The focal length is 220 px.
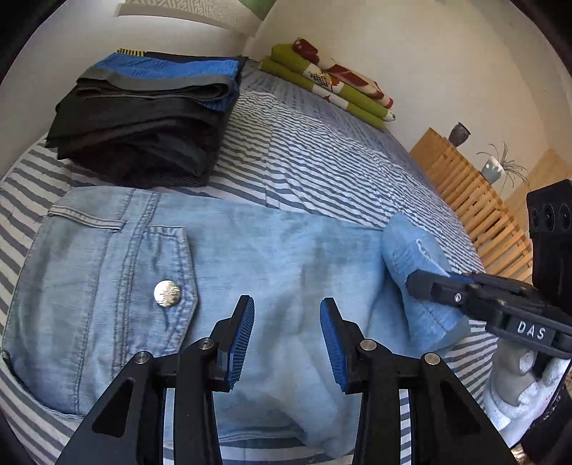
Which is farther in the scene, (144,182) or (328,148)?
(328,148)

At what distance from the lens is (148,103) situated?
157 millimetres

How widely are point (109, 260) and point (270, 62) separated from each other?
1.452m

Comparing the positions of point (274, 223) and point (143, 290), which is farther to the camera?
point (274, 223)

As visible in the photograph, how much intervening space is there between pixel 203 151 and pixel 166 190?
0.201ft

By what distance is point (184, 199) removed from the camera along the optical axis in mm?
209

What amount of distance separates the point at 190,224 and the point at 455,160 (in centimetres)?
153.8

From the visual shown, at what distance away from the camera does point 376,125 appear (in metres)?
1.233

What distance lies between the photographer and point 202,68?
0.204 m

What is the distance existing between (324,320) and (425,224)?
1.875ft

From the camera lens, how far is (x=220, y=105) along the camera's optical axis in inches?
8.10

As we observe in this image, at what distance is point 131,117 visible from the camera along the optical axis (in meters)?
0.148

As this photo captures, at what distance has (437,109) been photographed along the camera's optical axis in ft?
3.908

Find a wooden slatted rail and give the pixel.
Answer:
[476,200]

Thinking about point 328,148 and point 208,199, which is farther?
point 328,148

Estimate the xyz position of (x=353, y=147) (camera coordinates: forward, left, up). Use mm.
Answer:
(626, -210, 298)

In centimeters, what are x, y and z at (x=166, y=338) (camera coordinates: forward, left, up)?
(12.8, 8.4, -6.7)

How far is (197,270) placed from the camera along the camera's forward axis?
0.551ft
